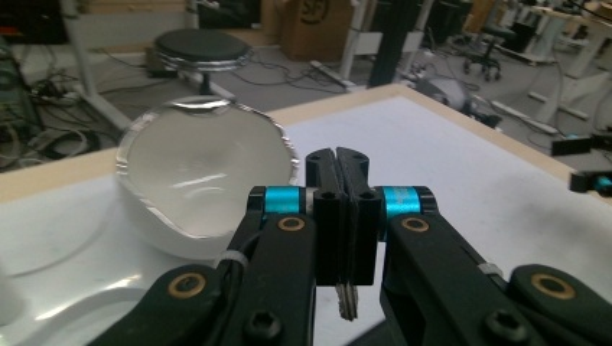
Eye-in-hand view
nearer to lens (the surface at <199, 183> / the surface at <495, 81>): surface at <199, 183>
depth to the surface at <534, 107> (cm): 270
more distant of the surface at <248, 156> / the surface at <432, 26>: surface at <432, 26>
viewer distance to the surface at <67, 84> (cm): 161
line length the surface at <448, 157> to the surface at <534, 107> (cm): 289
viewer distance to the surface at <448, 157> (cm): 48
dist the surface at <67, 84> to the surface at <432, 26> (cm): 352
